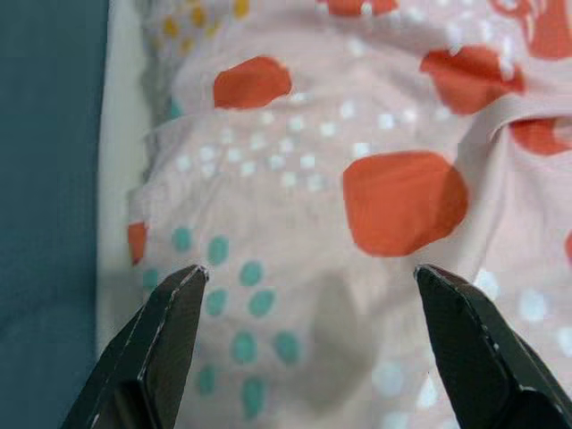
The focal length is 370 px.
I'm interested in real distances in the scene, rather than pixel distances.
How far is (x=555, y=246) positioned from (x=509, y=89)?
0.090 metres

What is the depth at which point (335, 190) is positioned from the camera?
18.8 centimetres

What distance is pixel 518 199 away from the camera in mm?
173

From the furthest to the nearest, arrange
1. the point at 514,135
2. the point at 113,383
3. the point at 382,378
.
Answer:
the point at 514,135
the point at 382,378
the point at 113,383

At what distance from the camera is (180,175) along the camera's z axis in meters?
0.207

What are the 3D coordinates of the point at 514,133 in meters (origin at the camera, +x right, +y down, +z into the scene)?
(0.117, -0.042, 0.189)

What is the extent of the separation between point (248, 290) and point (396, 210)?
8.2 centimetres

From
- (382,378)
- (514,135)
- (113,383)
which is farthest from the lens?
(514,135)

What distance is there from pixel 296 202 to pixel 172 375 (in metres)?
0.118

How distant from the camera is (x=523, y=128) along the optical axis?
0.191 m

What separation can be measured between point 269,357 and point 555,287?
0.129 metres

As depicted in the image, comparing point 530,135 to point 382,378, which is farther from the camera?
point 530,135

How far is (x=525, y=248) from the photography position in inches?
6.49

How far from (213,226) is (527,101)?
0.598 ft

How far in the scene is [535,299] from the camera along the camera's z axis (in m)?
0.156

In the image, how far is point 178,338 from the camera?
0.280ft

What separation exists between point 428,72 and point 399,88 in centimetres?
2.0

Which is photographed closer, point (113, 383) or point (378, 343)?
point (113, 383)

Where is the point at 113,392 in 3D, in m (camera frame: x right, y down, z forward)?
(-0.031, 0.032, 0.064)

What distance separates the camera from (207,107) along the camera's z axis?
0.225 metres

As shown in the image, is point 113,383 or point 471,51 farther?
point 471,51

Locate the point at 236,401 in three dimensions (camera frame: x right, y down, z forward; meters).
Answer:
(-0.023, 0.081, 0.157)

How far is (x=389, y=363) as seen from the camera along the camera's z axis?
148 mm
